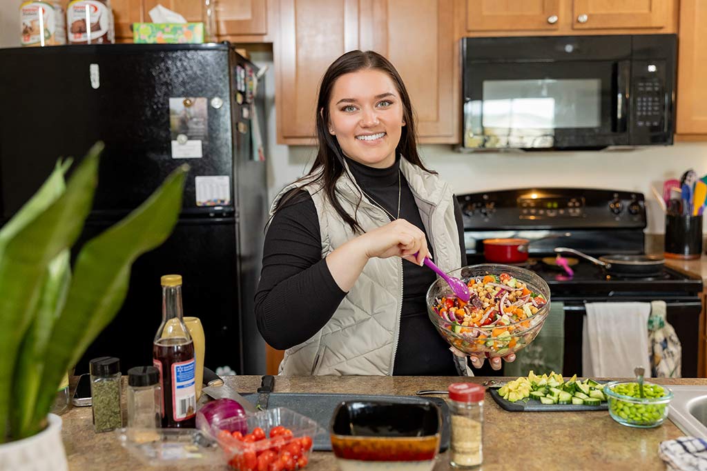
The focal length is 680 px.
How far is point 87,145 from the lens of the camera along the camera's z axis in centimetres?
254

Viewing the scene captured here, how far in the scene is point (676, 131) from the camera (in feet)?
9.38

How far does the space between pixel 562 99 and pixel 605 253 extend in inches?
29.8

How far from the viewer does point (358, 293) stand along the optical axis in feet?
5.28

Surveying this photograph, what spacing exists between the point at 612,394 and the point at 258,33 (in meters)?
2.21

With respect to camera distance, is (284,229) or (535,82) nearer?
(284,229)

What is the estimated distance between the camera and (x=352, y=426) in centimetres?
98

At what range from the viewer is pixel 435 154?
322 centimetres

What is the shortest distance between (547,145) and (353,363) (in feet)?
5.30

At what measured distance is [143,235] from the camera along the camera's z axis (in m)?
0.59

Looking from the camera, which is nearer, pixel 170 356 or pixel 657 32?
pixel 170 356

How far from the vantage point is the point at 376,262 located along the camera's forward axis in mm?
1639

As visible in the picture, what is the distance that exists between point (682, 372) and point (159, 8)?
2447mm

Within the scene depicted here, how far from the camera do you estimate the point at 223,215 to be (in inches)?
102

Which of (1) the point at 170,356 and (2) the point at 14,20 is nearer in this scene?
(1) the point at 170,356

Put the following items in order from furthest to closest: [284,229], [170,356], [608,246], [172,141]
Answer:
[608,246]
[172,141]
[284,229]
[170,356]

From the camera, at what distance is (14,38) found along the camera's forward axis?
292 centimetres

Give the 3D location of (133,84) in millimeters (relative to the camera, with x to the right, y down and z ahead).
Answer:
(-811, -558, 2498)

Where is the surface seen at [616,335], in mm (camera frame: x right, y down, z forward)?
(975, 371, 2508)

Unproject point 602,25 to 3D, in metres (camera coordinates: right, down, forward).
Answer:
(1.03, -0.87, 2.81)

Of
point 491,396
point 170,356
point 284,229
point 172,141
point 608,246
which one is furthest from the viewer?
point 608,246

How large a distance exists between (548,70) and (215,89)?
1.34 metres

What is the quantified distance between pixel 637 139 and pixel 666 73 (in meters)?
0.29
